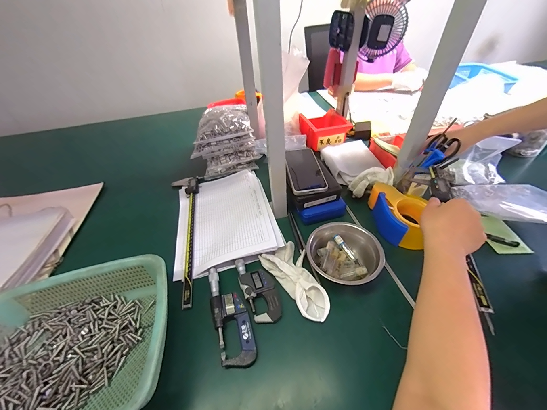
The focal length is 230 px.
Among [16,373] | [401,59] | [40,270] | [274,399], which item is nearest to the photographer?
[16,373]

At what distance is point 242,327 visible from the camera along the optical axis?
360mm

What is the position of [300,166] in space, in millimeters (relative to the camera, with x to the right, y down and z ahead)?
(105, -148, 882)

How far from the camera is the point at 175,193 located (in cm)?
65.3

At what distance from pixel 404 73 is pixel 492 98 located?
0.353 metres

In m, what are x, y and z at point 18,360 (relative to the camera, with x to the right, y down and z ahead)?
(-0.373, 0.228, 0.336)

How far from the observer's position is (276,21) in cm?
29.2

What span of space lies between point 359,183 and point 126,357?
1.791ft

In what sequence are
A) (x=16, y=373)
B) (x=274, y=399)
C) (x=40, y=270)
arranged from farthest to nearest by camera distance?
(x=274, y=399) > (x=40, y=270) > (x=16, y=373)

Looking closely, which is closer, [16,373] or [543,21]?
[16,373]

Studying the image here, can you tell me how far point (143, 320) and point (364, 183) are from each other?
517 mm

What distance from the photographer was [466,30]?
36.0 cm

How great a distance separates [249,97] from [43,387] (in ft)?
2.280

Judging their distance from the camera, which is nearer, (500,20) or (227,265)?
(227,265)

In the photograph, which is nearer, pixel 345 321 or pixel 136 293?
pixel 136 293

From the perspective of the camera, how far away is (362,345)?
70.5 cm

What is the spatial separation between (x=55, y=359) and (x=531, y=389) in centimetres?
65.1

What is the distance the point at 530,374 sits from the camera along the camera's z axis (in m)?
0.311

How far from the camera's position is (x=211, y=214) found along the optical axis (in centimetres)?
56.3

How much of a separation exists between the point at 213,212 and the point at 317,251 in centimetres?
27.1

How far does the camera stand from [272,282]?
0.404 meters

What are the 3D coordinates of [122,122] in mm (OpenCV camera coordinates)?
(-660, -360, 1002)

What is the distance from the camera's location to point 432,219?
1.130 feet
